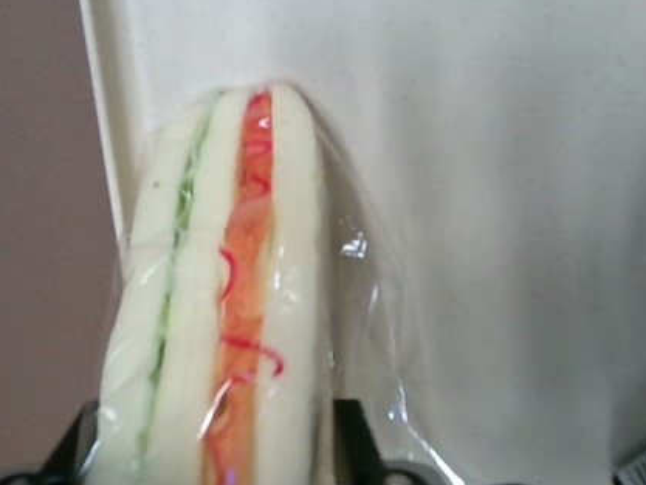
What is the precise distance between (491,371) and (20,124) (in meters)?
0.17

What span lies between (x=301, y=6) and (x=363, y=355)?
0.11m

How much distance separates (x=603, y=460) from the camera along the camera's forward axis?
198 millimetres

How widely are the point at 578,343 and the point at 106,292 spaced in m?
0.15

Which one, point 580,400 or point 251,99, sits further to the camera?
point 580,400

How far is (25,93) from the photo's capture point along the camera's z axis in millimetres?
189

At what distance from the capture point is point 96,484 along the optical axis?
0.378 feet

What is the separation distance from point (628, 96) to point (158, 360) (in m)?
0.14

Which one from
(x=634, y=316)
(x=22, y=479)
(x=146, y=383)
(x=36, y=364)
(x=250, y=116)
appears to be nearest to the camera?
(x=22, y=479)

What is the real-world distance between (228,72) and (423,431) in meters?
0.13

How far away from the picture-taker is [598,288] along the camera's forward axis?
184 millimetres

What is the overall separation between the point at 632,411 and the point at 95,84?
0.19m

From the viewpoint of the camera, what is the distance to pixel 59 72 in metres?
0.18

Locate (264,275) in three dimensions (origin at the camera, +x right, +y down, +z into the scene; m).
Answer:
(-0.014, 0.007, 0.138)

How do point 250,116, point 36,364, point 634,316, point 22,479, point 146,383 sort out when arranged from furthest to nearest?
1. point 36,364
2. point 634,316
3. point 250,116
4. point 146,383
5. point 22,479

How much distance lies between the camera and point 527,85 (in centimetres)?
17.1

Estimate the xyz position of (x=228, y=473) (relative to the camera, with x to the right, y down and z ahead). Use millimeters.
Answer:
(-19, 46, 119)

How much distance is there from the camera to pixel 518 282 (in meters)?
0.19

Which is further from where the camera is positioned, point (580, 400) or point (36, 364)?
point (36, 364)

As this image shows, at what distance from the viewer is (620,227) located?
0.18m

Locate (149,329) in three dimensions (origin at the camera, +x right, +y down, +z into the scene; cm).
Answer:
(-3.9, 1.9, 13.1)

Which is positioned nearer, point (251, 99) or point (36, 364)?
point (251, 99)

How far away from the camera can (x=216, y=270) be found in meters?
0.14
